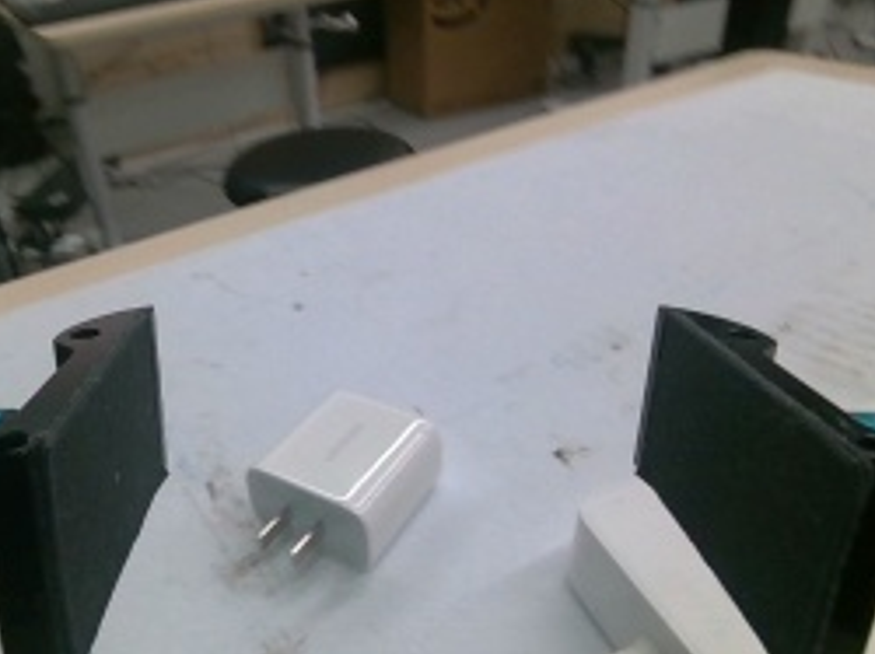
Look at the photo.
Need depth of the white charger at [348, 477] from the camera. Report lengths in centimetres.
The depth is 24 cm.
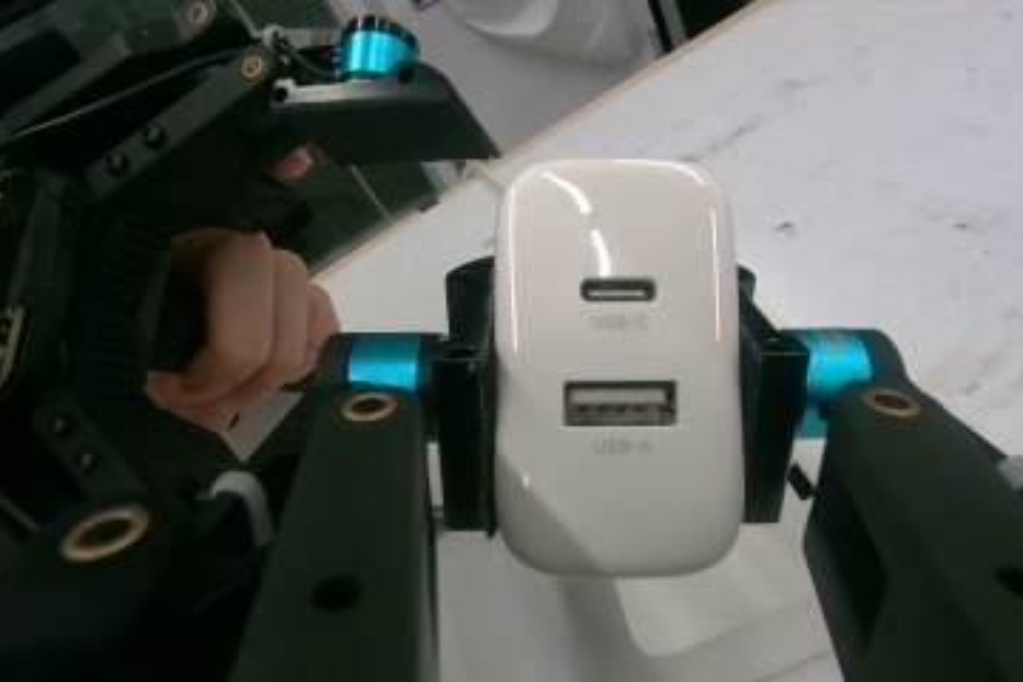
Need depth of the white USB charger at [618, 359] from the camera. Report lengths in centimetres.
The depth is 9 cm.
